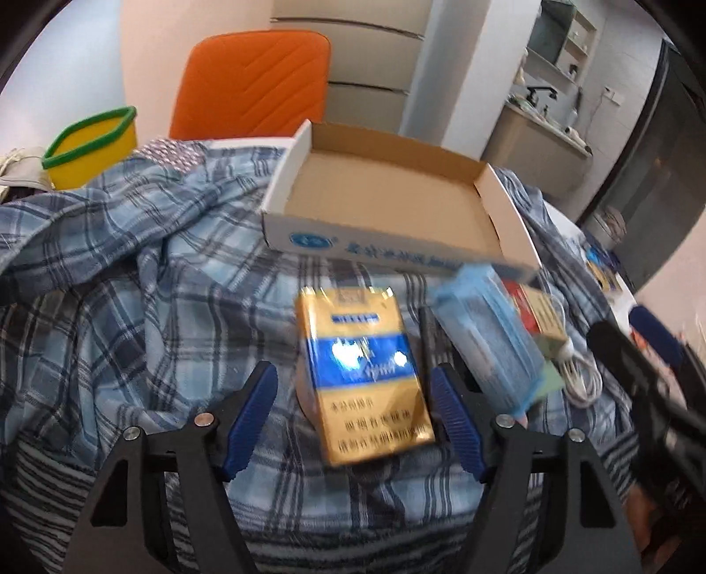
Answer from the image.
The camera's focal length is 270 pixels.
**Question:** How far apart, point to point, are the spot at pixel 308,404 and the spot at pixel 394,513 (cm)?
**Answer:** 7.8 cm

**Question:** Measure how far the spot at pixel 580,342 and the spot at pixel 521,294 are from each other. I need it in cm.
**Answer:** 11.2 cm

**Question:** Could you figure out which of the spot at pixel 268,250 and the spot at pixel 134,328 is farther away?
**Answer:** the spot at pixel 268,250

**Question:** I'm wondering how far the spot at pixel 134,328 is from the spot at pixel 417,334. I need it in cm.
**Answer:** 19.6 cm

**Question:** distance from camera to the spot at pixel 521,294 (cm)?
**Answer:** 18.3 cm

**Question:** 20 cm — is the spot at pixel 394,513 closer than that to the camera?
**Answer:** yes

